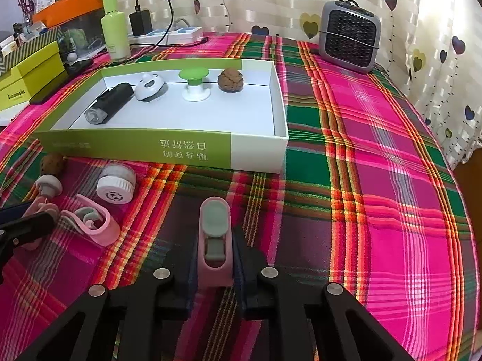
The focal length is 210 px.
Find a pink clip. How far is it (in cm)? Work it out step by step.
Pixel: (218, 273)
Endpoints: (197, 242), (231, 241)
Size in the image = sqrt((231 - 197)**2 + (242 - 241)**2) = 34 px
Real size ~ 1.7 cm
Depth = focal length * real size / size in the image = 210 * 1.7 / 34 = 10.5 cm
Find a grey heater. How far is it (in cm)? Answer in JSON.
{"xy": [349, 31], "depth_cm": 25.1}
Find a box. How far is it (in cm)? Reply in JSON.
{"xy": [189, 137], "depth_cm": 14.1}
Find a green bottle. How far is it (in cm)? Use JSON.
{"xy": [114, 26], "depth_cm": 30.7}
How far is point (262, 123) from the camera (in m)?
0.194
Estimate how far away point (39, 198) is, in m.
0.135
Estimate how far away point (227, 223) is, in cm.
11.2
